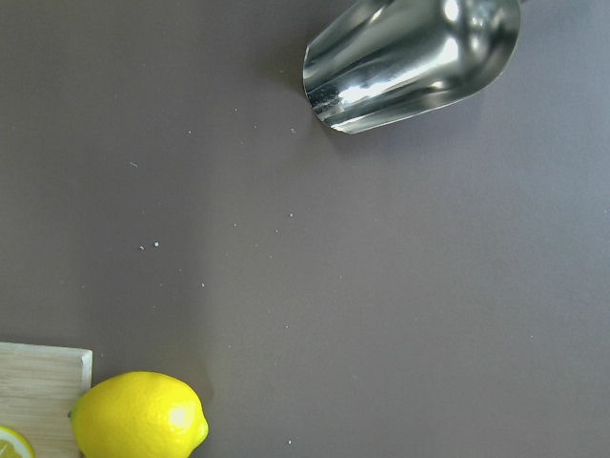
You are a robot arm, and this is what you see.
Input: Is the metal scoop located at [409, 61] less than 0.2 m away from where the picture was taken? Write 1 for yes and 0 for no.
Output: 0
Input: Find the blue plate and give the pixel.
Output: I don't see any blue plate in this image.
